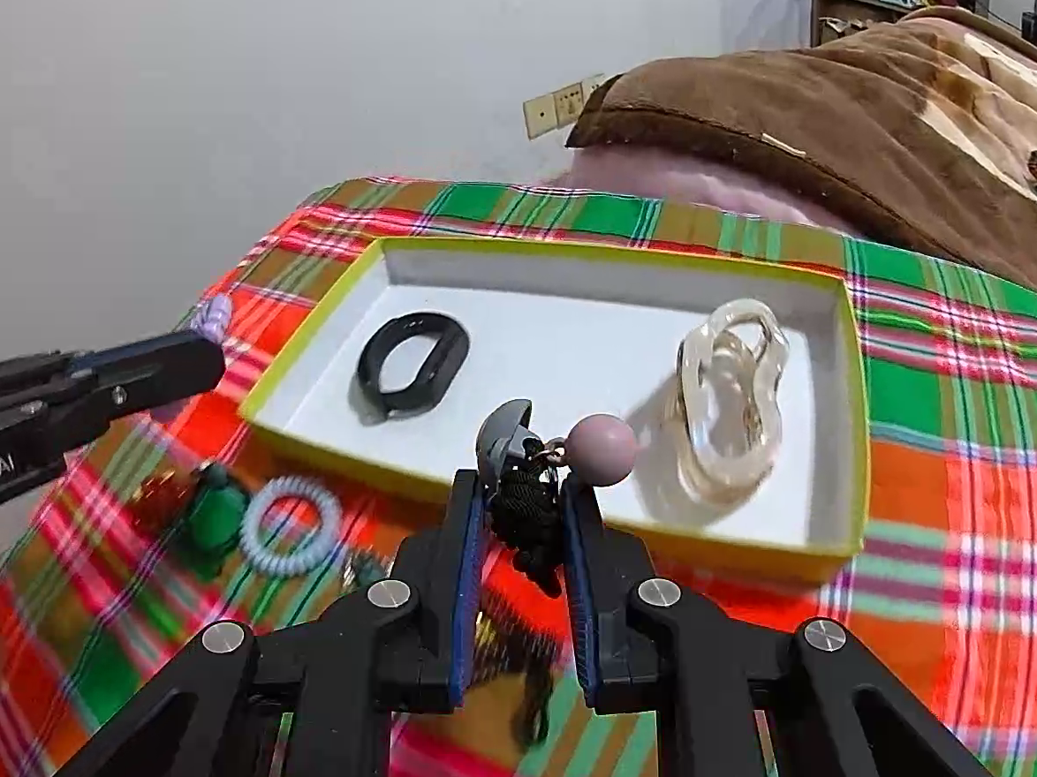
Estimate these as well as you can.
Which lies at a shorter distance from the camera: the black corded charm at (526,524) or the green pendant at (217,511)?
the black corded charm

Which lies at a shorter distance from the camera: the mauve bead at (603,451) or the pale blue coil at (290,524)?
the mauve bead

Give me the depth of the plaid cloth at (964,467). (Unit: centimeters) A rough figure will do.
18 cm

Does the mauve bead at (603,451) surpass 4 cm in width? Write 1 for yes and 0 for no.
0

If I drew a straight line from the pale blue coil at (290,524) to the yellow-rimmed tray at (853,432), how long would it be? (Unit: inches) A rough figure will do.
10 in

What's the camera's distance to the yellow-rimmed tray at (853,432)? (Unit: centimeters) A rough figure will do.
19 cm

